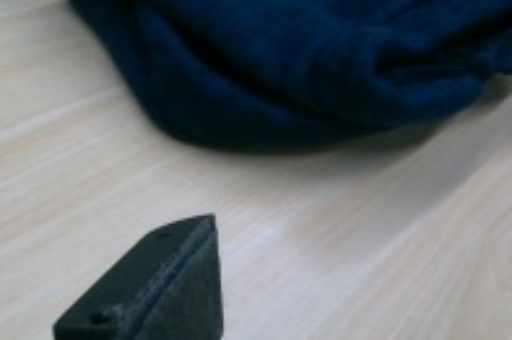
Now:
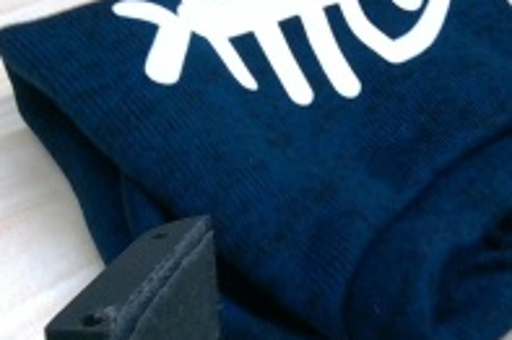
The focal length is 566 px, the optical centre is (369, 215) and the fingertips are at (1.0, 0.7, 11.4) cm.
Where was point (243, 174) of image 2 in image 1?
out of view
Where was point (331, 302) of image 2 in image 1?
[298, 70]
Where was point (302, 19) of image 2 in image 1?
out of view
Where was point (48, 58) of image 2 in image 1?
out of view
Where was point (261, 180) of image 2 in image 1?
out of view
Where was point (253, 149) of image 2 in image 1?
out of view
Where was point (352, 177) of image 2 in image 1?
[320, 14]
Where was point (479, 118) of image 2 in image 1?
out of view
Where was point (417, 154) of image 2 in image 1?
[374, 4]
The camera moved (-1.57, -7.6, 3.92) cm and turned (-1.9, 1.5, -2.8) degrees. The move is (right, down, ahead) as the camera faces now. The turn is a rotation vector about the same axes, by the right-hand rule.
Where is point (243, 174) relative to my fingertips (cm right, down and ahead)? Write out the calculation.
Match in image 1: out of view, so can't triangulate
Estimated depth ≈ 15.3 cm
Right of the camera = (x − centre x) × depth ÷ focal length = (243 − 369) × 15.3 ÷ 566 = -3.4 cm
Down from the camera = (y − centre y) × depth ÷ focal length = (174 − 215) × 15.3 ÷ 566 = -1.1 cm
From the fingertips = (right, down, depth) − fingertips = (-3.4, -1.1, 15.3) − (1.0, 0.7, 11.4) = (-4.4, -1.8, 3.9) cm
Would closing now pinch that exact spot? no
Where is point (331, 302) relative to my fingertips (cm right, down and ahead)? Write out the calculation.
Match in image 1: (298, 70)
Lens distortion: small
Without the rotation = (298, 70) rotated by (1.9, -1.5, 2.8) degrees = (290, 46)
Parallax in y = 46 − 302 = -256 px
Pixels from centre = 46 − 215 = -169 px
Depth = (focal length × move down − pixels from centre × move ahead) ÷ parallax = (566 × (-7.6) − (-169) × 3.92) ÷ (-256) = (-4301.6 − (-662.48)) ÷ (-256) = -3639.12 ÷ (-256) = 14.2 cm
Right of the camera = (x − centre x) × depth ÷ focal length = (331 − 369) × 14.2 ÷ 566 = -1.0 cm
Down from the camera = (y − centre y) × depth ÷ focal length = (302 − 215) × 14.2 ÷ 566 = 2.2 cm
From the fingertips = (right, down, depth) − fingertips = (-1.0, 2.2, 14.2) − (1.0, 0.7, 11.4) = (-2.0, 1.5, 2.8) cm
Would closing now pinch that exact spot? no
